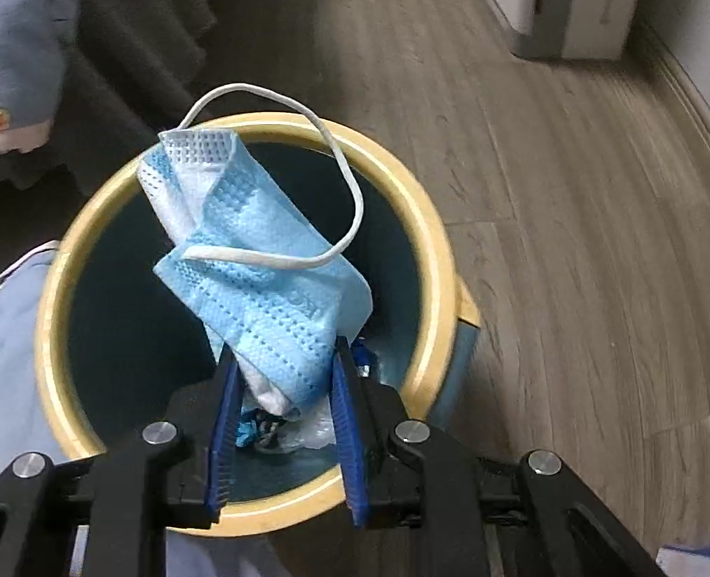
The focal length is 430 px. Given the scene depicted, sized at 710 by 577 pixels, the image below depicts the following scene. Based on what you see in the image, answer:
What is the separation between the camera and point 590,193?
51.5 centimetres

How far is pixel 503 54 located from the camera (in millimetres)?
632

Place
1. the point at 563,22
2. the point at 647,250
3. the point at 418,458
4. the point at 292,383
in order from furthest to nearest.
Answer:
the point at 563,22
the point at 647,250
the point at 292,383
the point at 418,458

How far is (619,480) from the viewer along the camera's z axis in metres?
0.379

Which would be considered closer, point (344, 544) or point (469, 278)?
point (344, 544)

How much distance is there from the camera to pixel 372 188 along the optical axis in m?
0.256

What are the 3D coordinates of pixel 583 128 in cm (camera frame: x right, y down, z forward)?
(35.6, -22.7, 55.6)

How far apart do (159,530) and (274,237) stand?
0.268 ft

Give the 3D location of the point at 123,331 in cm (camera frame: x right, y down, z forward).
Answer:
(-17.5, 3.6, 29.4)

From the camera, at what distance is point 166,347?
1.150 feet

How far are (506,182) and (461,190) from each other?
6.4 centimetres

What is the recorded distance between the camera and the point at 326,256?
4.72 inches

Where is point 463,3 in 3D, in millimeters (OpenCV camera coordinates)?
(240, -552, 702)

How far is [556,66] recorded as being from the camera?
24.01 inches

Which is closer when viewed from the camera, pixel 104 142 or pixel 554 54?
pixel 104 142

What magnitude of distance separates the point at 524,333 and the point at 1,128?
0.528 metres

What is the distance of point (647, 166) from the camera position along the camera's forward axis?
0.519m

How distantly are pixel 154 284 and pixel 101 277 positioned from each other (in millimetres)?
54

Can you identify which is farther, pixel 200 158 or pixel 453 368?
pixel 453 368

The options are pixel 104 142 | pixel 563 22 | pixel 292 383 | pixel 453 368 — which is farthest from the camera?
pixel 563 22

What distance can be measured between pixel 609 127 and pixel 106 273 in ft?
2.243

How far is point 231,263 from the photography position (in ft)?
0.367

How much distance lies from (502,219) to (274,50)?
1.680 ft
